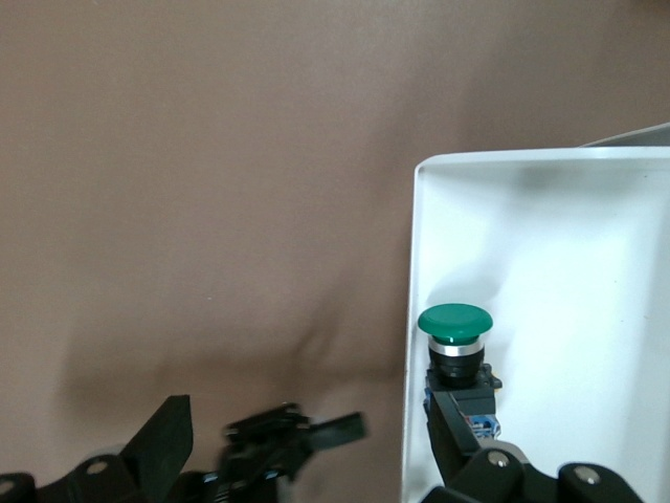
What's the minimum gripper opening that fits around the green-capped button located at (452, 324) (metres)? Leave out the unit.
0.037

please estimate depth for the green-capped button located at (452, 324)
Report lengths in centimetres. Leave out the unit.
20.6

